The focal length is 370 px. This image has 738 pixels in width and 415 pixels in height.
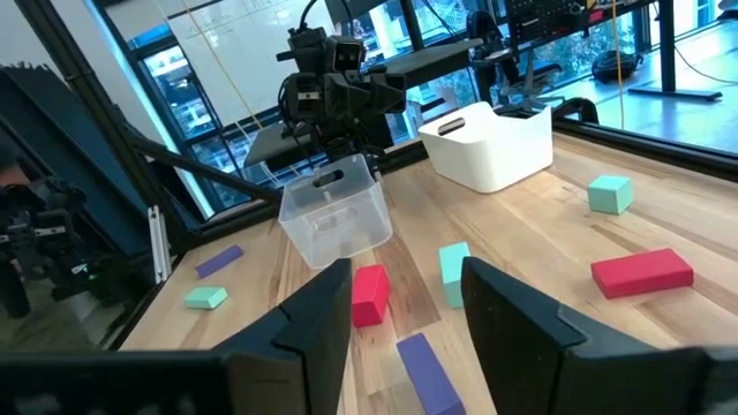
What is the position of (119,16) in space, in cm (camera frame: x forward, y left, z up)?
(260.6, 181.0, 135.6)

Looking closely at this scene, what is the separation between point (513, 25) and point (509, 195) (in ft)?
7.232

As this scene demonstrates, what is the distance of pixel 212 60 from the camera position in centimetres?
268.5

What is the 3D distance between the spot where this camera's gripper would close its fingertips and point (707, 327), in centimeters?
26.2

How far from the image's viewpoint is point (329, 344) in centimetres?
7.6

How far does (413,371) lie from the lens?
27.9cm

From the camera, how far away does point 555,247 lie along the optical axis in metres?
0.377

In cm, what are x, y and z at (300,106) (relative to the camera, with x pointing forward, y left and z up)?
(52.1, 10.5, 14.3)

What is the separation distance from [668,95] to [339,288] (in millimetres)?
3572

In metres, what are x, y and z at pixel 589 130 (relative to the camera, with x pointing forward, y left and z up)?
(0.581, -0.334, 0.122)

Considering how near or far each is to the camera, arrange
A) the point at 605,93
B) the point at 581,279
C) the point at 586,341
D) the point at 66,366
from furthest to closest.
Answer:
the point at 605,93 → the point at 581,279 → the point at 586,341 → the point at 66,366

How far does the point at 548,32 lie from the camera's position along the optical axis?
2.313 metres

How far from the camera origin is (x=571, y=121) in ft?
2.074

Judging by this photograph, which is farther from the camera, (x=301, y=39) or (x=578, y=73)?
(x=578, y=73)

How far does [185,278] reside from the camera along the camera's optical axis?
627mm

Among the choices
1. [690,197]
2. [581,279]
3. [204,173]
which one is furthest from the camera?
[204,173]

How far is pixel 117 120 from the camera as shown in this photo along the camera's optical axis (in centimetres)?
64.4

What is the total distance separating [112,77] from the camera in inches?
100.21

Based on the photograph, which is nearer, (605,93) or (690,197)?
(690,197)

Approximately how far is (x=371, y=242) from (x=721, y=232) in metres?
0.354

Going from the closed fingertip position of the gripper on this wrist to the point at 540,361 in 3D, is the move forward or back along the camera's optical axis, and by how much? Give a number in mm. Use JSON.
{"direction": "back", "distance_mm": 44}

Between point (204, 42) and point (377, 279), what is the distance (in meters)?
2.838

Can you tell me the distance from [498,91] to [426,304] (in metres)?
3.180

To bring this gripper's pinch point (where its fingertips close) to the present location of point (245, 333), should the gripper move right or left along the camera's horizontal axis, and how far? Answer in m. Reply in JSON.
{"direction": "left", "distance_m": 0.033}

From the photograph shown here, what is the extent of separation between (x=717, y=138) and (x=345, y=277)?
2.727 metres

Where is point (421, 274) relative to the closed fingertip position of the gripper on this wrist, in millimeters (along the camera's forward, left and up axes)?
(302, -39, -54)

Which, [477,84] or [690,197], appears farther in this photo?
[477,84]
